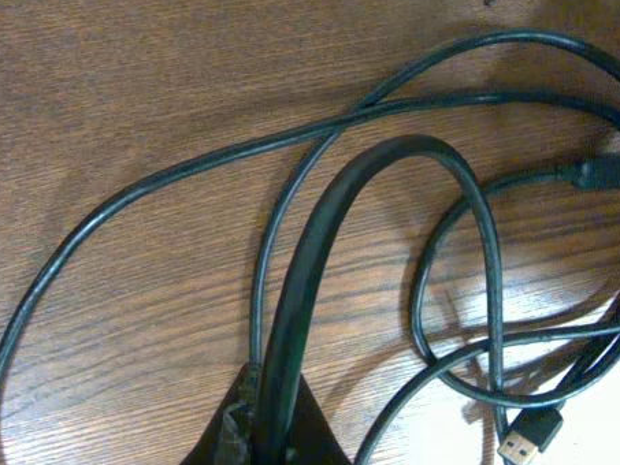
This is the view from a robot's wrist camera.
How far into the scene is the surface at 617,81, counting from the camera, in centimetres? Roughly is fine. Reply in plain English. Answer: From the lens, the surface at 617,81 is about 21 cm away.
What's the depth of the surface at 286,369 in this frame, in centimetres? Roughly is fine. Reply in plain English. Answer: In this image, the depth of the surface at 286,369 is roughly 7 cm.
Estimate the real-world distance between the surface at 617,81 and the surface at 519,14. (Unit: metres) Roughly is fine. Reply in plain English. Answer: A straight line from the surface at 617,81 to the surface at 519,14 would be 0.05 m long.
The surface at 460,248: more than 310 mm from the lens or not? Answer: Nope.
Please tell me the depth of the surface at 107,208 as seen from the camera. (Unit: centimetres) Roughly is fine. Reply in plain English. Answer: The surface at 107,208 appears at a camera distance of 17 cm.
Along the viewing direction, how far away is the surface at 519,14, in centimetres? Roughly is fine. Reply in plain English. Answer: The camera sees the surface at 519,14 at a depth of 20 cm.
